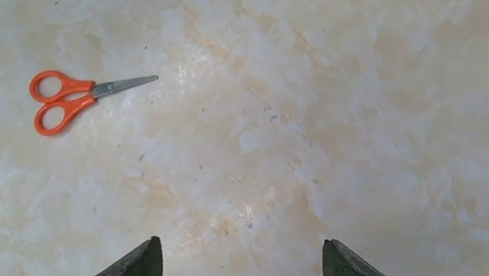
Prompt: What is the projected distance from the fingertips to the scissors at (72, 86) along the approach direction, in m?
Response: 0.158 m or so.

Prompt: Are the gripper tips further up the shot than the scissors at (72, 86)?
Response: No.

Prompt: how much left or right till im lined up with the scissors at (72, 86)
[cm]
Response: For the scissors at (72, 86): 11.8 cm left.

